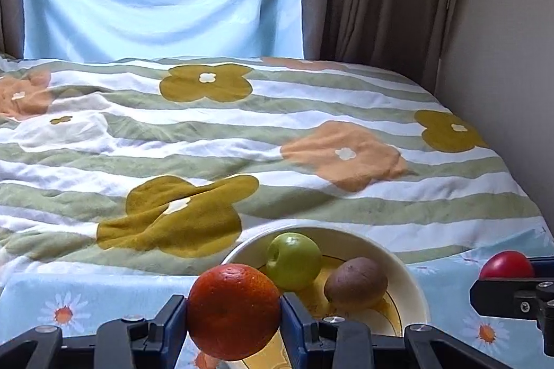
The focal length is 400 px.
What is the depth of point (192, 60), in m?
1.201
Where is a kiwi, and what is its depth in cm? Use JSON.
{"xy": [356, 283], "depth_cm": 33.7}
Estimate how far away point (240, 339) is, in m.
0.132
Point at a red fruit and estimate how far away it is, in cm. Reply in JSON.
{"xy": [507, 264], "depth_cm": 16.1}
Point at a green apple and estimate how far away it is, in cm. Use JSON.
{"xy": [294, 261], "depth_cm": 34.8}
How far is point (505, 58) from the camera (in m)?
0.942
